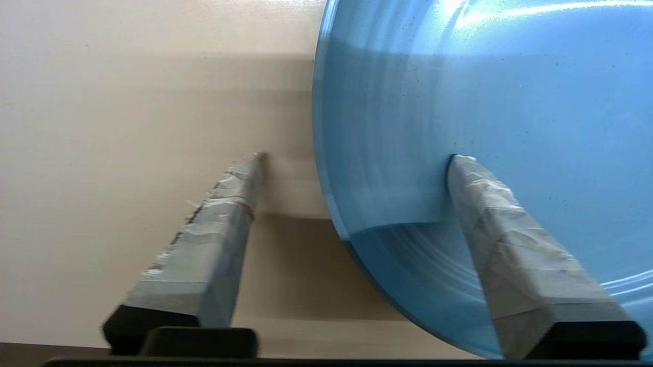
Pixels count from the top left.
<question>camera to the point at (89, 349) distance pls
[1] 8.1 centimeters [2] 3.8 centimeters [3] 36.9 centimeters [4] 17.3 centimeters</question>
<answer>[4]</answer>
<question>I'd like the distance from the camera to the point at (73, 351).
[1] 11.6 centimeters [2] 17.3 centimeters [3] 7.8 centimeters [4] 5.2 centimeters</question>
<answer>[2]</answer>
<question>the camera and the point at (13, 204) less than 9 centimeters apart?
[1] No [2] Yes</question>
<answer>[1]</answer>
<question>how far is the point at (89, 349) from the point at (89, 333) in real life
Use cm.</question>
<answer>1.1 centimeters</answer>
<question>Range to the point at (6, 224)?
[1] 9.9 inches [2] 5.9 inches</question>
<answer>[2]</answer>
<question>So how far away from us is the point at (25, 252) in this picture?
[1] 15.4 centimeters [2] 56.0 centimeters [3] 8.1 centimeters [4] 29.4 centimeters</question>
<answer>[1]</answer>
